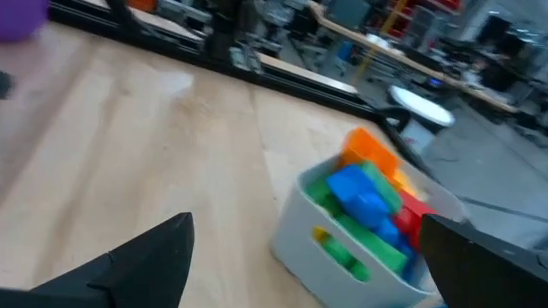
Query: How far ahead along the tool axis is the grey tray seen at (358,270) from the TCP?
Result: The gripper's remaining advance to be level with the grey tray seen at (358,270) is 11.6cm.
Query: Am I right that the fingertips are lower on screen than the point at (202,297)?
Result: No.
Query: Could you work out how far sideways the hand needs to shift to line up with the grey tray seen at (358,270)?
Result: The lateral move that lines the hand up with the grey tray seen at (358,270) is 5.1cm to the right.
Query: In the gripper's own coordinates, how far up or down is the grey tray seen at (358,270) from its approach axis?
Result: To bring the jaws onto the grey tray seen at (358,270) vertically in the wrist view, the gripper should travel 10.6cm down.
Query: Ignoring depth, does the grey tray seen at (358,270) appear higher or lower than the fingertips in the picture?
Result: The grey tray seen at (358,270) is lower in the picture.
